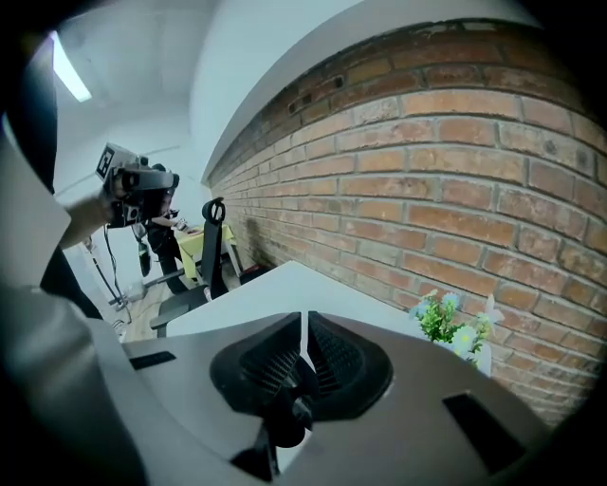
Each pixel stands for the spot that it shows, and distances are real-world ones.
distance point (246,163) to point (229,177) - 45.6 cm
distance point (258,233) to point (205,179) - 178.0 cm
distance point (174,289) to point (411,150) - 183.0 cm
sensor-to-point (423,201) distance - 24.2 cm
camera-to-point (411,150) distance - 22.2 cm
